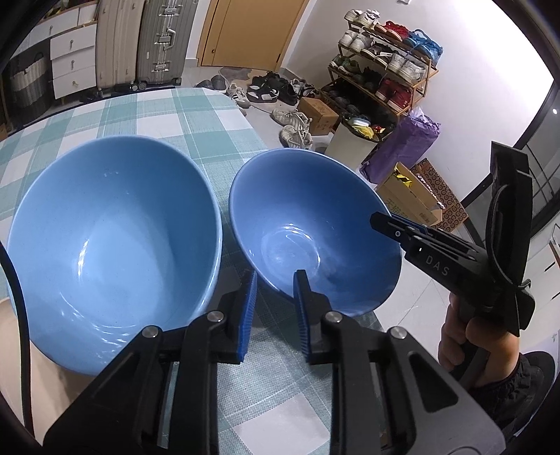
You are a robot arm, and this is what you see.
Measure the paler large bowl at <112, 238> to the table at <196, 116>, straight line. (Unit: centimeters)
=> 26.6 cm.
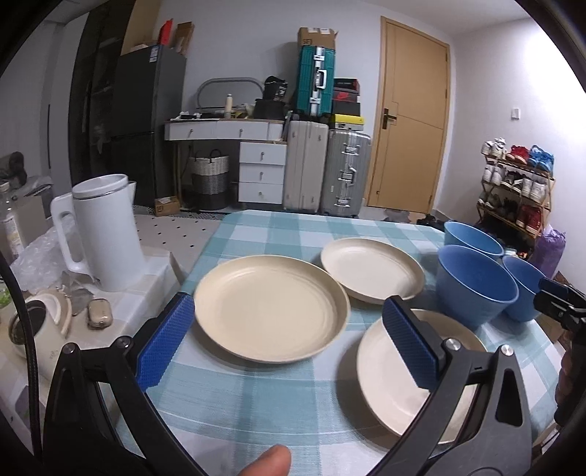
Measure pixel <338, 48> to the table at <256, 403>, straight line. (Unit: centimeters)
=> 238.5 cm.
